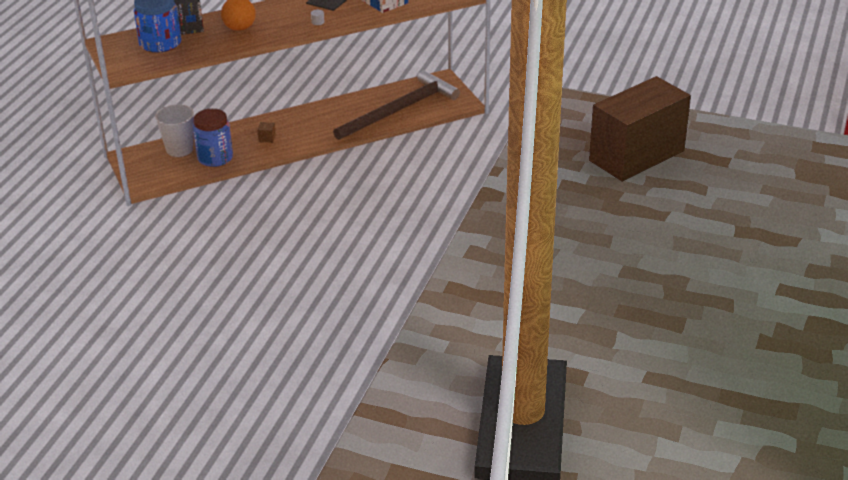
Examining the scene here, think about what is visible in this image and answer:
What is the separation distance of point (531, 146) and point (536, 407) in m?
0.253

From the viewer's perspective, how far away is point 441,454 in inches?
33.76

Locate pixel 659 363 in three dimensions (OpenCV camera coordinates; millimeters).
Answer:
(162, 85, 921)

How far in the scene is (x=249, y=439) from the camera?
2147 millimetres

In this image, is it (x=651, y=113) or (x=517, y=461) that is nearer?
(x=517, y=461)

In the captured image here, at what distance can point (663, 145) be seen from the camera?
3.622 ft

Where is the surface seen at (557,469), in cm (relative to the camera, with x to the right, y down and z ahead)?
(8.2, 14.2, 82.6)

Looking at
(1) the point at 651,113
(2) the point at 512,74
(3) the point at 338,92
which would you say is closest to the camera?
(2) the point at 512,74

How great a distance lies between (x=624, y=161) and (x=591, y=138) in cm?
3.9

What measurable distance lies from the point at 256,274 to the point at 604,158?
1.461 m

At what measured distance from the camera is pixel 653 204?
1068 mm

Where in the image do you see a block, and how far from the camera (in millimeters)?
(639, 128), 1071 millimeters

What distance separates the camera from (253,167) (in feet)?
8.976

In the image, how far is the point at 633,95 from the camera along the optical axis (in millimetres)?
1094

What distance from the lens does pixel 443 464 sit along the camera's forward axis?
33.49 inches

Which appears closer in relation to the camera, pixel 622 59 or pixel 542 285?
pixel 542 285

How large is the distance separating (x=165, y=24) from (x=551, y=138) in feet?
6.348

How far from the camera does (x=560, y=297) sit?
0.979 meters
